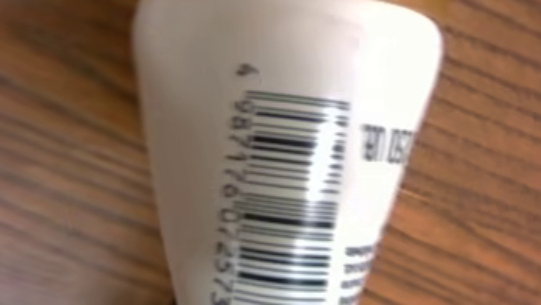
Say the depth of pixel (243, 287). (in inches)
2.5
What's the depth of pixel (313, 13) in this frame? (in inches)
2.6
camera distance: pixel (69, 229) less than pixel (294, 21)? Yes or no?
No.
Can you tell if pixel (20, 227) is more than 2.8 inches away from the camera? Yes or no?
Yes.
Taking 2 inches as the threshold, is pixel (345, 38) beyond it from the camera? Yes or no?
Yes.
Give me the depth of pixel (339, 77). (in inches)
2.6
